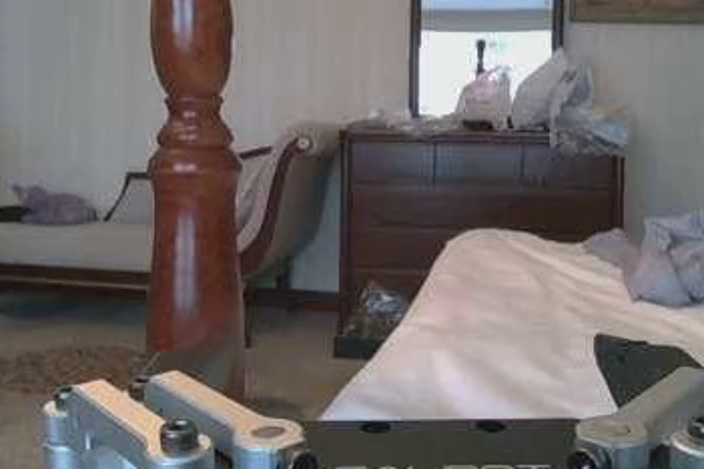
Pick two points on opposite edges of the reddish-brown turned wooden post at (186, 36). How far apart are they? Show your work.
Real span ≈ 7.6 cm
Opposite edges: (151, 37), (231, 36)
Span in the image = √((231 - 151)² + (37 - 36)²) = 80 px
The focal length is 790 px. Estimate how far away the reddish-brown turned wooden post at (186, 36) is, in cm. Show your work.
Depth = focal length · real span / span in the image = 790 · 7.6 / 80 = 75.0 cm
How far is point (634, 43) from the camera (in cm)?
358.9
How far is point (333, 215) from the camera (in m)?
3.837
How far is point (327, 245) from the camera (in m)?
3.851
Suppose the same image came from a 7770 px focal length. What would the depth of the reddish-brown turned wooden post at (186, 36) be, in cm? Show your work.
Depth = focal length · real span / span in the image = 7770 · 7.6 / 80 = 738.1 cm
